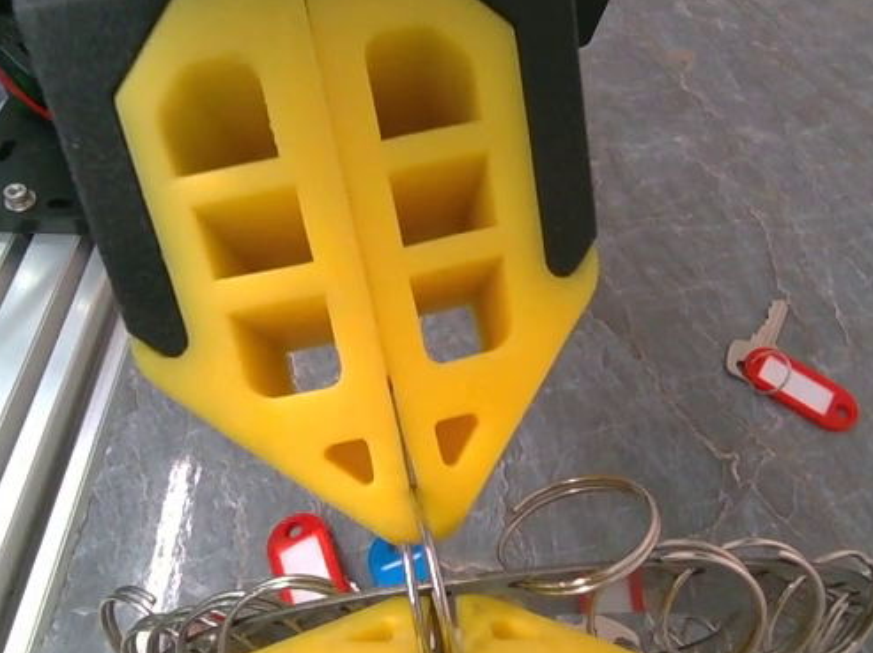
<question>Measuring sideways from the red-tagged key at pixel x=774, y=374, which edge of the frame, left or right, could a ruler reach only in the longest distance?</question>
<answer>Left.</answer>
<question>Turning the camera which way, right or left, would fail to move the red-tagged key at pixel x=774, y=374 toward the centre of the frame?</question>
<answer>Left.</answer>
